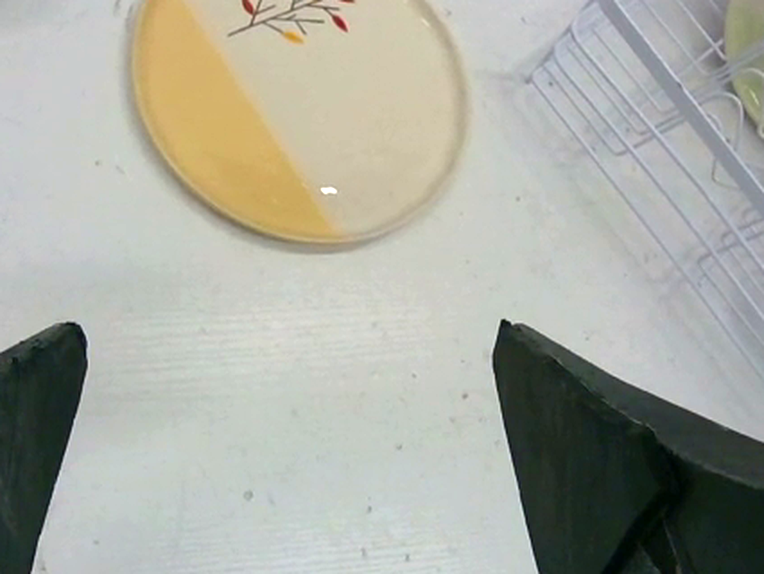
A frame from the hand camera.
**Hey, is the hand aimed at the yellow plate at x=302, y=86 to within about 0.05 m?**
Nope.

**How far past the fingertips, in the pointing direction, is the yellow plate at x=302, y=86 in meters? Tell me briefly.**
About 0.269 m along the axis.

